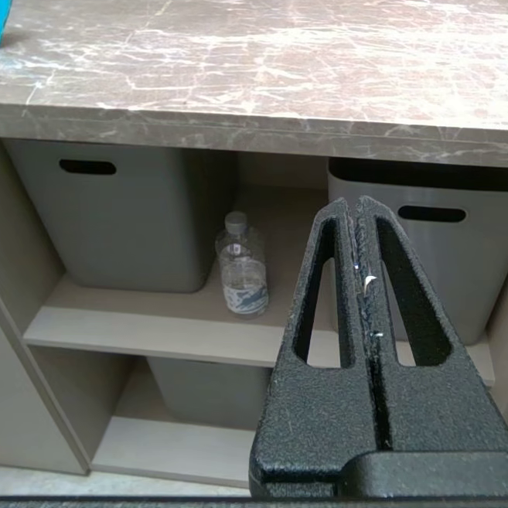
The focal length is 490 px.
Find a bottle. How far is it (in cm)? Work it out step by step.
Location: (239, 240)
Opposite edges: (220, 268), (263, 260)
Span in pixels = sqrt((263 - 220)^2 + (268 - 260)^2) = 44 px
Physical span ≈ 6.6 cm
Depth = focal length * physical span / span in pixels = 490 * 6.6 / 44 = 73.5 cm
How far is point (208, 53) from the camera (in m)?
0.543
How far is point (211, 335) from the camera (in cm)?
77.4
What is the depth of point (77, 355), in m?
0.921
